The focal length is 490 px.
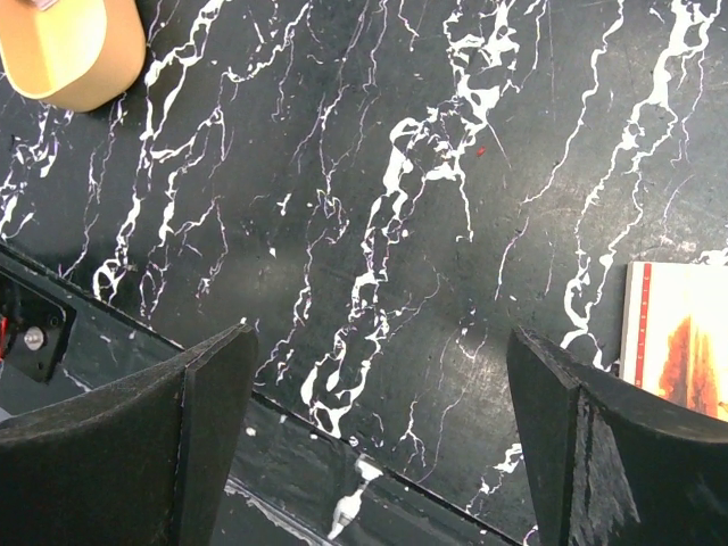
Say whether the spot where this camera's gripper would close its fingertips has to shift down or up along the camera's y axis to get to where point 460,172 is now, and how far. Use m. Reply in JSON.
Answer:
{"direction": "up", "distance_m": 0.082}

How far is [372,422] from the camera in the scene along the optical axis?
0.325 metres

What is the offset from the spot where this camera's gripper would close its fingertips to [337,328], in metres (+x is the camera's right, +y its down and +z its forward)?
(-0.022, 0.018, 0.186)

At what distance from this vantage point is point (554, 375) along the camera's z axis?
100 millimetres

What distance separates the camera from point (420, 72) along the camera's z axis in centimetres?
31.8

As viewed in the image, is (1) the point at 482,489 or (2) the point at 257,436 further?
(2) the point at 257,436

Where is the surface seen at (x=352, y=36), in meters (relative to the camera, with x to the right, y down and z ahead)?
(-0.007, -0.160, 0.336)

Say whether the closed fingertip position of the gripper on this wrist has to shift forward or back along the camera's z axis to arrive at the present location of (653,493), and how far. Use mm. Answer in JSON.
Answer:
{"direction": "back", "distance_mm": 88}

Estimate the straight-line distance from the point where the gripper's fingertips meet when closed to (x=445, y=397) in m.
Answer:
0.175

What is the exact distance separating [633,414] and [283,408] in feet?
0.997

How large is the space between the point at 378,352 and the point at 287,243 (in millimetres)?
99

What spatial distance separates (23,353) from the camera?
44.3cm

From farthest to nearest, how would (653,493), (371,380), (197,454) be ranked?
(371,380), (197,454), (653,493)

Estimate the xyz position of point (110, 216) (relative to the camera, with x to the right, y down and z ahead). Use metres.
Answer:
(-0.202, -0.045, 0.413)

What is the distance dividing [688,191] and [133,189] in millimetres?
390

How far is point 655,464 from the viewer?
0.060m

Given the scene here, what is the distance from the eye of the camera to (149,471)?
0.290 ft

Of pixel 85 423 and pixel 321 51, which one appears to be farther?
pixel 321 51

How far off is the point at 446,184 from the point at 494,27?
0.331ft

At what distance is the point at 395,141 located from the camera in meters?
0.323

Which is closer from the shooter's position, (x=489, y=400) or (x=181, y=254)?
(x=489, y=400)

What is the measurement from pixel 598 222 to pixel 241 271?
0.243 metres

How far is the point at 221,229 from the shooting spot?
1.223 feet

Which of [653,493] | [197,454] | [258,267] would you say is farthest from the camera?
[258,267]

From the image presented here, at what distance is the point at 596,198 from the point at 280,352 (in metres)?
0.230

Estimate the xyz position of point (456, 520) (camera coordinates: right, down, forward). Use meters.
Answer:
(0.059, 0.156, 0.304)

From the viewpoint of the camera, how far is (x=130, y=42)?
381 mm
